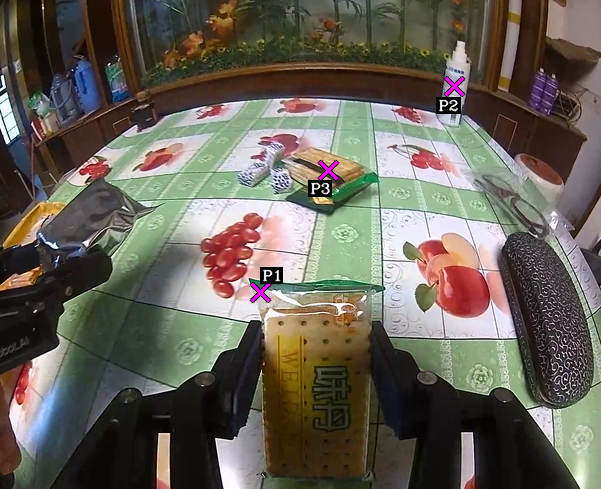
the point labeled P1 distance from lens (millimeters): 112
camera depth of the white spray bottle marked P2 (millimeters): 368
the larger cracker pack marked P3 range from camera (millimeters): 255
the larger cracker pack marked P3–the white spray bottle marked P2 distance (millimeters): 345
